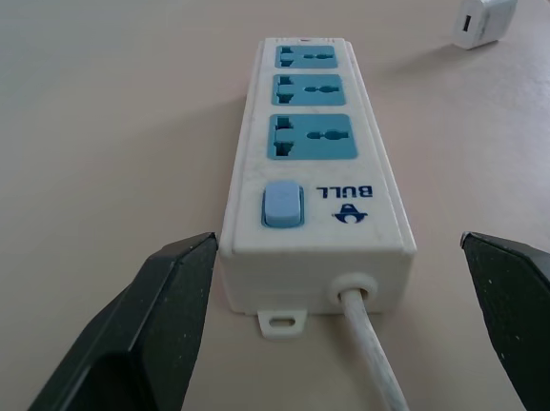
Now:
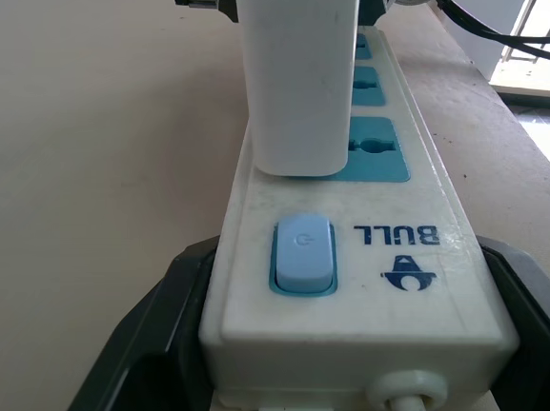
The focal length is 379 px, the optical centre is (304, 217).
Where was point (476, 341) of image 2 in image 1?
moved
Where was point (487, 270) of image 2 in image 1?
moved
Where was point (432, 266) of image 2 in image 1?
moved
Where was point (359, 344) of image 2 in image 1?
moved
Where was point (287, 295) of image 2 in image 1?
moved
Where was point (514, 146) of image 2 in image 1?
out of view
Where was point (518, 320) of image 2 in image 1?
on the gripper
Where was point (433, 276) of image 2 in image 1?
moved
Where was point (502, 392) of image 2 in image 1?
on the gripper
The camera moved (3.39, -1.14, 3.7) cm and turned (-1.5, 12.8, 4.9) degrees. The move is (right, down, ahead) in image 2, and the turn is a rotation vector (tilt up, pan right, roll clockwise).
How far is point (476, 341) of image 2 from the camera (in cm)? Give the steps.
In image 1: it moved, so can't triangulate
Depth by eye ≈ 6.4 cm
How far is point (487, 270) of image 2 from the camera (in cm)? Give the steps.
In image 1: it moved, so can't triangulate
Depth by eye ≈ 7.5 cm
